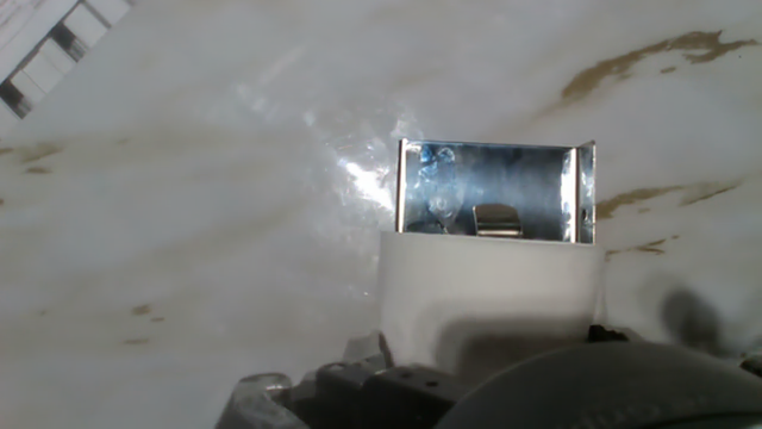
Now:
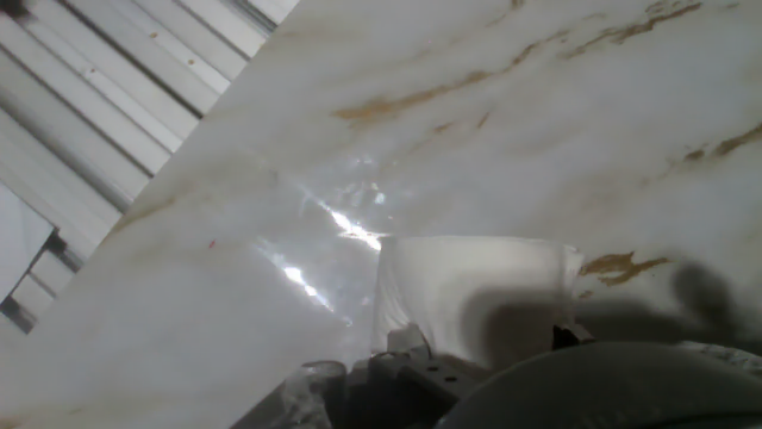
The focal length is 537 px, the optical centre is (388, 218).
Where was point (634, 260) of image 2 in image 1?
[721, 39]
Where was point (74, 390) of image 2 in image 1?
[120, 123]
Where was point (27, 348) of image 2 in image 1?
[74, 78]
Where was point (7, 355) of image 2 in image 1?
[51, 84]
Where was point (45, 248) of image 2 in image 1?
out of view
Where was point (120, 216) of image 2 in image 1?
out of view
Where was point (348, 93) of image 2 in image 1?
out of view
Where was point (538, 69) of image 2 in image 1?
out of view
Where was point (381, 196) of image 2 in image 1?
out of view
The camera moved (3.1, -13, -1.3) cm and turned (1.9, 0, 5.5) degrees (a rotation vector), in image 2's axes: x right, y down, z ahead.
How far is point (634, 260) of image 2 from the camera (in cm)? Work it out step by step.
In image 1: (721, 39)
Lens distortion: small
Corrected for the turn = (721, 39) rotated by (-1.9, 0, -5.5) degrees = (700, 28)
Parallax in y = 28 - 260 = -232 px
Pixels from centre = 28 - 218 = -190 px
Depth = (focal length * move down - pixels from centre * move ahead) / parallax = (537 * (-13) - (-190) * (-1.3)) / (-232) = (-6981 - 247) / (-232) = -7228 / (-232) = 31.2 cm
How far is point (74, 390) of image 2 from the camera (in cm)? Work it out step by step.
In image 1: (120, 123)
Lens distortion: small
Corrected for the turn = (120, 123) rotated by (-1.9, 0, -5.5) degrees = (114, 167)
Parallax in y = 167 - 390 = -223 px
Pixels from centre = 167 - 218 = -51 px
Depth = (focal length * move down - pixels from centre * move ahead) / parallax = (537 * (-13) - (-51) * (-1.3)) / (-223) = (-6981 - 66.3) / (-223) = -7047.3 / (-223) = 31.6 cm
